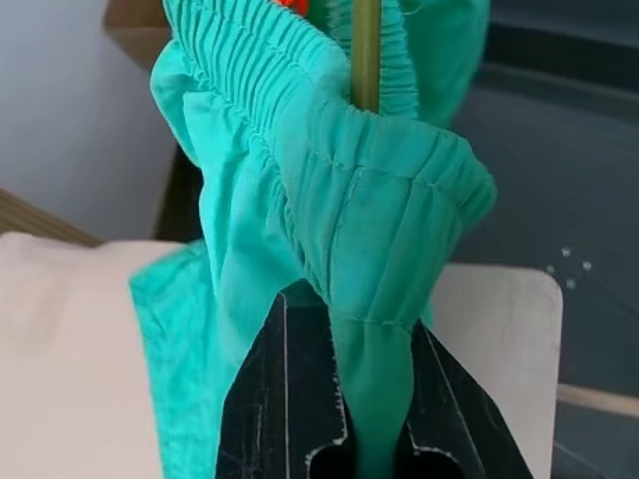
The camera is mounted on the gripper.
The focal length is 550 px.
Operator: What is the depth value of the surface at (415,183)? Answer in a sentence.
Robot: The estimated depth of the surface at (415,183) from the camera is 2.5 in.
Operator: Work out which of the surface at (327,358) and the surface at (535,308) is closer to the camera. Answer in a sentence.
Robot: For the surface at (327,358) versus the surface at (535,308), closer to the camera is the surface at (327,358).
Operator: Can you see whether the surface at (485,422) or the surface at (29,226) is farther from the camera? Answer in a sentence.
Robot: Given the surface at (485,422) and the surface at (29,226), the farther one from the lens is the surface at (29,226).
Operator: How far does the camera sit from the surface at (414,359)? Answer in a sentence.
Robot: From the lens, the surface at (414,359) is about 2.6 in away.
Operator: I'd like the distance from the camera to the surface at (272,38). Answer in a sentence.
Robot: The distance from the camera to the surface at (272,38) is 4.2 in.
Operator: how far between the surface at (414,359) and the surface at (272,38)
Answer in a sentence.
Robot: A straight line from the surface at (414,359) to the surface at (272,38) would be 2.8 in long.
